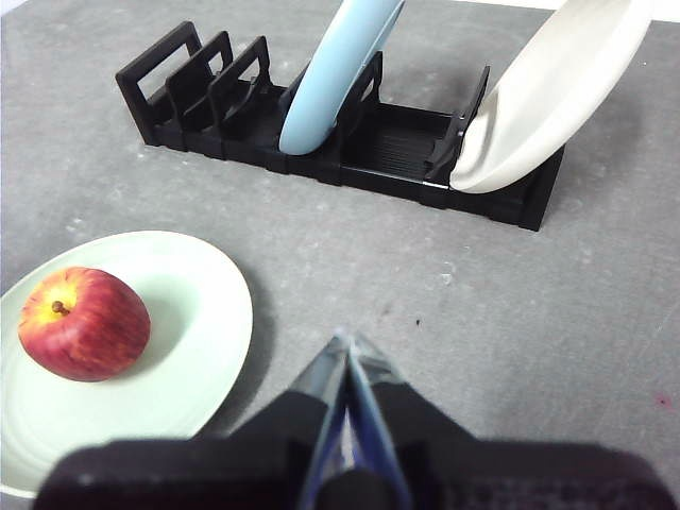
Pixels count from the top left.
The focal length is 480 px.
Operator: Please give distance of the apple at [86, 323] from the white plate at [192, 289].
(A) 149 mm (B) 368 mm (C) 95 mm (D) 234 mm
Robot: (C)
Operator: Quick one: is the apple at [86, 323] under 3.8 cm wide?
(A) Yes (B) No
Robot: (B)
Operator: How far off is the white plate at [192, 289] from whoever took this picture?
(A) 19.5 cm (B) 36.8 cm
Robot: (B)
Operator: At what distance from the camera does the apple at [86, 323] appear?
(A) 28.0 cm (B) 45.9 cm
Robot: (A)
